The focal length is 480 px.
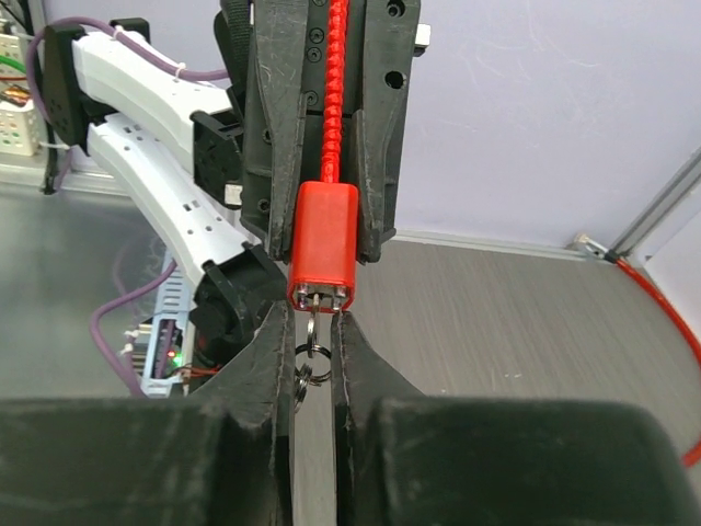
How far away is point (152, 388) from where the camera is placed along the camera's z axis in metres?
0.488

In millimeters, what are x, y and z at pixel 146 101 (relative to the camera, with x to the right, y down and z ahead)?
(-166, -132, 376)

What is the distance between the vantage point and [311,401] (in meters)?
0.127

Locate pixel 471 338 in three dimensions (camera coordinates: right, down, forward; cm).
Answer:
(16.7, 10.4, 66.6)

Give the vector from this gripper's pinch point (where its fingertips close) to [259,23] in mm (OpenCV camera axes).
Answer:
(-25, -109, 31)

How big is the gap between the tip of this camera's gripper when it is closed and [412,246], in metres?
0.633

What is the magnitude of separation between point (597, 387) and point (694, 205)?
42.3 centimetres

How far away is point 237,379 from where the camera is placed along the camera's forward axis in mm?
87

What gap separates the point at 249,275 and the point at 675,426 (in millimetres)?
608

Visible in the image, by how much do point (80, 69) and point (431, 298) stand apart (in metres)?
0.512

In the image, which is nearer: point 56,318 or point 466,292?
point 56,318

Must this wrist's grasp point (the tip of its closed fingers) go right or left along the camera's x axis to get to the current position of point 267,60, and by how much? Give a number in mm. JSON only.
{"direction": "left", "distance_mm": 20}

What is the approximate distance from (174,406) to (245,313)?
0.398 meters

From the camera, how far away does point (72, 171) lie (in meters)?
0.670

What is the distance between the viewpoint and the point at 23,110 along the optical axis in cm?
62.6

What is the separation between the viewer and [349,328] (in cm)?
12.1

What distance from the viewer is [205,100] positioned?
1.180 feet

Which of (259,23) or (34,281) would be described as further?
(34,281)

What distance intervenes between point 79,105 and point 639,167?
858 millimetres

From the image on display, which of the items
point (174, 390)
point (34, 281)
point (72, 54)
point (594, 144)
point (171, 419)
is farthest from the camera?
point (594, 144)

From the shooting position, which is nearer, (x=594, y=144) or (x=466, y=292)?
(x=466, y=292)

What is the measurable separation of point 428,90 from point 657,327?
539 mm

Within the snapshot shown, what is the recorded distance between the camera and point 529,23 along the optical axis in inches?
24.95

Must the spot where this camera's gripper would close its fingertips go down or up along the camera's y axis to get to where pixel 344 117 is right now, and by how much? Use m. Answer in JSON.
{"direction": "up", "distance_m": 0.073}

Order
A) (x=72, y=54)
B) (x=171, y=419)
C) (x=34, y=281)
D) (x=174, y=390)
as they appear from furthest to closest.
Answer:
1. (x=34, y=281)
2. (x=174, y=390)
3. (x=72, y=54)
4. (x=171, y=419)

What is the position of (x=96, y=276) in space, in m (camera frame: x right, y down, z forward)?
(-0.311, 0.017, 0.564)

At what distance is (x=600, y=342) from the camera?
73.3 cm
